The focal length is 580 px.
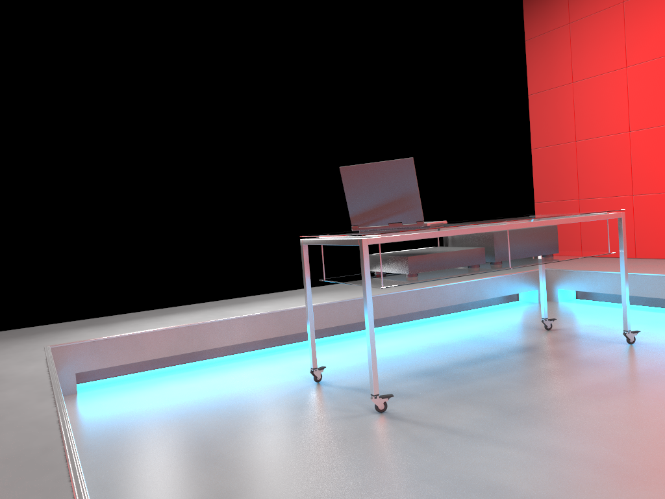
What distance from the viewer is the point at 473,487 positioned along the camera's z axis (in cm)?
157

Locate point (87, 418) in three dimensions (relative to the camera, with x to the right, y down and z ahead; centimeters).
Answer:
(-103, 71, 242)

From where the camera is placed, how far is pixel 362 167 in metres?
2.40

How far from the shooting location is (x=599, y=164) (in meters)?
4.78

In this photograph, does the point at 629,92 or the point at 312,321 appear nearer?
the point at 312,321

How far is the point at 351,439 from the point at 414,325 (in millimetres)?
1935

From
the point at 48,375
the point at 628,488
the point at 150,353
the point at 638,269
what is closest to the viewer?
the point at 628,488

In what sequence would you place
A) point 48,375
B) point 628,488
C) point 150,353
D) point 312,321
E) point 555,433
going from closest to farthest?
point 628,488
point 555,433
point 48,375
point 312,321
point 150,353

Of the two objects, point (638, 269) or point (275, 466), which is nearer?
point (275, 466)

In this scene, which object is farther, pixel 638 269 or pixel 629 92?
pixel 629 92

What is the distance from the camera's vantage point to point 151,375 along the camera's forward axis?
10.1ft

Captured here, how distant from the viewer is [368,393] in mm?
2472

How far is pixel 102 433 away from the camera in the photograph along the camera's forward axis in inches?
88.0

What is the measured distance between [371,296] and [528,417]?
707 millimetres

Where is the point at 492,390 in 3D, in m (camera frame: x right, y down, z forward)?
(0.66, 0.58, 2.39)

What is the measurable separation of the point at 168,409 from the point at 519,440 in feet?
4.75

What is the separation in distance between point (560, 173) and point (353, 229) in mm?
3316

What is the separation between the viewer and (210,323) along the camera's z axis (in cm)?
314

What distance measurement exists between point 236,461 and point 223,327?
4.48 feet

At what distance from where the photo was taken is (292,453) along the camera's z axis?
6.24 ft

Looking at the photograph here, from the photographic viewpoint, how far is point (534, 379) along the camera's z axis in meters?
2.49

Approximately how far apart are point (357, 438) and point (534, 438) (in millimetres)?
582

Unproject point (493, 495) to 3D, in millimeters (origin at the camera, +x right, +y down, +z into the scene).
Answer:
(427, 650, 1522)
